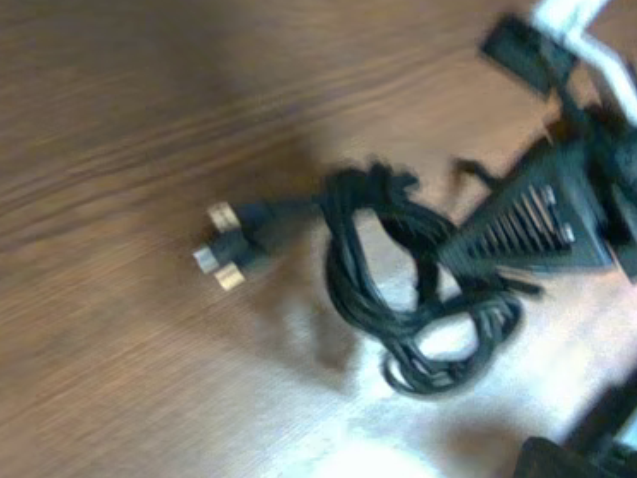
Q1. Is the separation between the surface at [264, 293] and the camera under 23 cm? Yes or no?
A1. No

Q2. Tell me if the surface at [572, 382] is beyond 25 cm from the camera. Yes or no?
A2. Yes

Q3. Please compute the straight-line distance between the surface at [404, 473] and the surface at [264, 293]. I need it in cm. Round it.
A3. 15 cm

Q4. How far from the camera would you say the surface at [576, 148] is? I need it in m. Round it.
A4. 0.27 m

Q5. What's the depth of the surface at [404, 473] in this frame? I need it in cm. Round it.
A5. 37 cm

